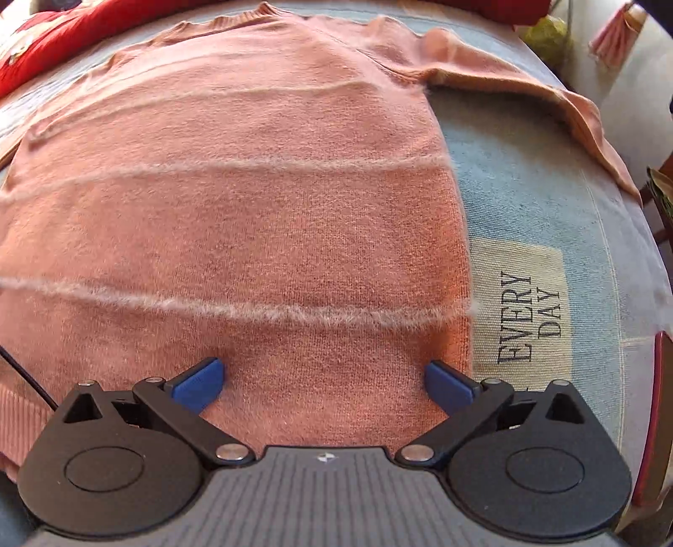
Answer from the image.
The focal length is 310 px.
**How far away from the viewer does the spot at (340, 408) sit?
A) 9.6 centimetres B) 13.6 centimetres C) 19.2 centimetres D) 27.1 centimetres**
B)

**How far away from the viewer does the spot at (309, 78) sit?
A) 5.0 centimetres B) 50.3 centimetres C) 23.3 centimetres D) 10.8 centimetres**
C)

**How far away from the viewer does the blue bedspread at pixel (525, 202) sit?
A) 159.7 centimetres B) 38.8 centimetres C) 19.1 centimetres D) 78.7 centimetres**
C)

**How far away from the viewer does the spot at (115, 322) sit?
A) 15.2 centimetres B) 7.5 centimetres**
A)

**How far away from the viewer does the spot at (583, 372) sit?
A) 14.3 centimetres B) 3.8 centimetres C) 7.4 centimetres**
A)

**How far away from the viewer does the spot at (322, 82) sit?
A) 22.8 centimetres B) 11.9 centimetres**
A)

